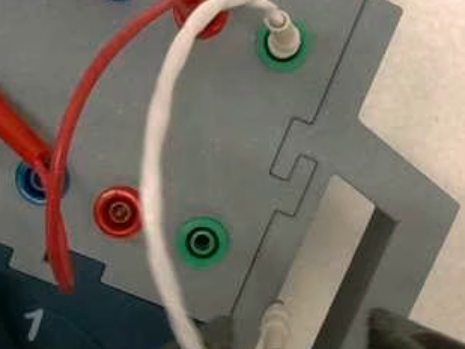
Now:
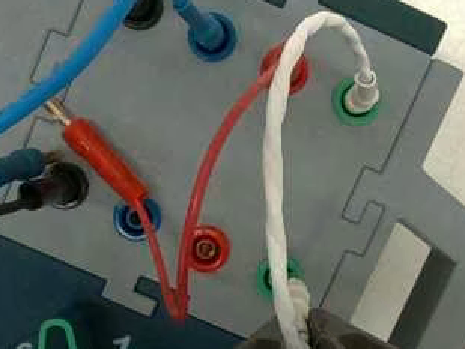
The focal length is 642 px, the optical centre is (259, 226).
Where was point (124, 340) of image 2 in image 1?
[36, 313]
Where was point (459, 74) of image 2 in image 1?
[398, 12]
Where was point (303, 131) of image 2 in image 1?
[220, 81]
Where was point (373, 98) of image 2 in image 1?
[294, 42]
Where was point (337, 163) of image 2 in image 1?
[263, 114]
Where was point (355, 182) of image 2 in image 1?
[284, 135]
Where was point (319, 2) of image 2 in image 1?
out of view
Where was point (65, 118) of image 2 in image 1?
out of view
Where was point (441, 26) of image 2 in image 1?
out of view
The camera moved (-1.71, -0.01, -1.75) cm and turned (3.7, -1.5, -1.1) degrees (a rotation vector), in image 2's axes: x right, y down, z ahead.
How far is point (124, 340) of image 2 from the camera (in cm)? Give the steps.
Match in image 1: (36, 313)
Lens distortion: small
Without the rotation = (36, 313) rotated by (-3.7, 1.5, 1.1) degrees = (50, 351)
Parallax in x = 50 - 124 = -74 px
Pixels from centre = 50 - 259 = -209 px
Depth = (focal length * move right - pixels from centre * move ahead) / parallax = (642 * (-1.71) - (-209) * (-1.75)) / (-74) = (-1097.82 - 365.75) / (-74) = -1463.57 / (-74) = 19.8 cm
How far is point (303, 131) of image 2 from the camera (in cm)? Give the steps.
Match in image 1: (220, 81)
Lens distortion: small
Without the rotation = (220, 81) rotated by (-3.7, 1.5, 1.1) degrees = (240, 124)
Parallax in x = 240 - 303 = -63 px
Pixels from centre = 240 - 259 = -19 px
Depth = (focal length * move right - pixels from centre * move ahead) / parallax = (642 * (-1.71) - (-19) * (-1.75)) / (-63) = (-1097.82 - 33.25) / (-63) = -1131.07 / (-63) = 18.0 cm
